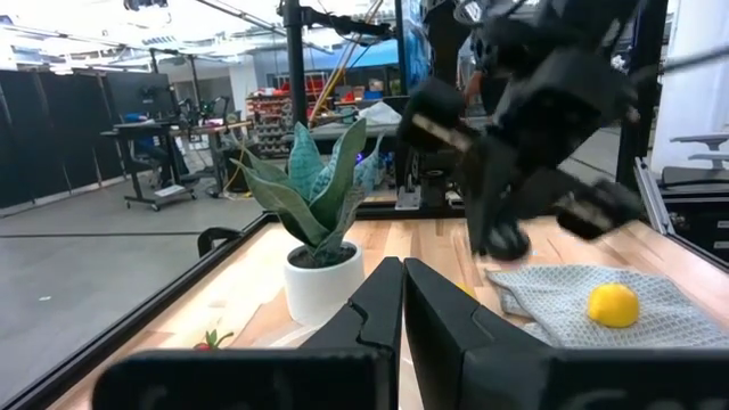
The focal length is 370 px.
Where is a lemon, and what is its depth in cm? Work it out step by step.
Location: (613, 306)
Opposite edges: (613, 284), (613, 327)
Apparent size = 327 - 284 = 43 px
True size ≈ 4.1 cm
Depth = focal length * true size / apparent size = 370 * 4.1 / 43 = 35.3 cm
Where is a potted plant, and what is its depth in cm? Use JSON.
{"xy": [314, 197], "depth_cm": 39.5}
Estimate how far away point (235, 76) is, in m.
4.750
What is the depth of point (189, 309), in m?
0.460
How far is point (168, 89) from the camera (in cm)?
406.6
